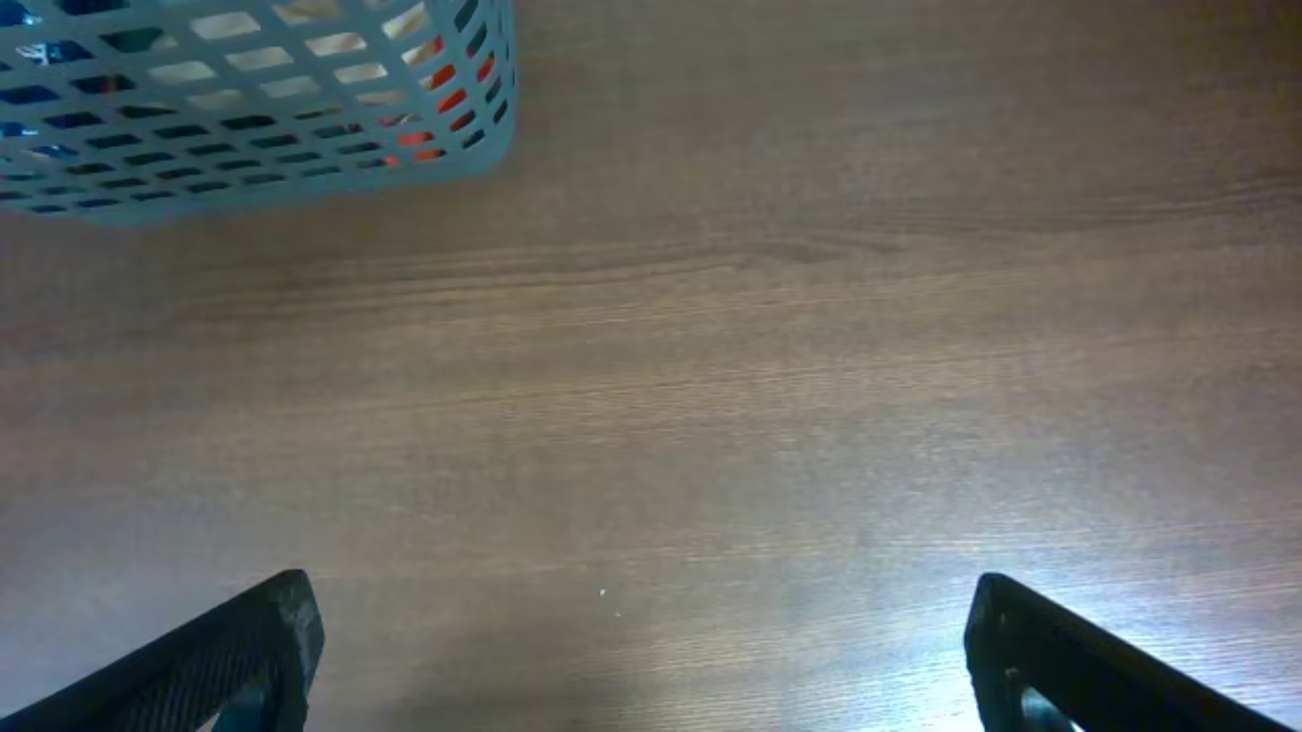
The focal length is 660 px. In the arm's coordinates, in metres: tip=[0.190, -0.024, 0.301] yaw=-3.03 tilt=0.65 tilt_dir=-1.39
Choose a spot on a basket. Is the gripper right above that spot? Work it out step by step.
Basket: pixel (192, 104)
Going straight down, the gripper lands at: (675, 532)
Gap right in the picture ≈ -0.234 m
Gap up in the picture ≈ 0.205 m
Picture right, in the arm's axes = (cos(yaw), sin(yaw)) = (cos(-3.03), sin(-3.03)) = (-0.994, -0.111)
Picture up, in the arm's axes = (-sin(yaw), cos(yaw)) = (0.111, -0.994)
Move = gap right × picture right + gap up × picture up = -0.234 × (-0.994, -0.111) + 0.205 × (0.111, -0.994) = (0.255, -0.178) m
New position = tip + move = (0.190, -0.024) + (0.255, -0.178) = (0.445, -0.202) m
Distance to move = √(0.255² + (-0.178)²) = 0.311 m
Lined up (within 0.02 m)? 0.311 ≥ 0.02, so no
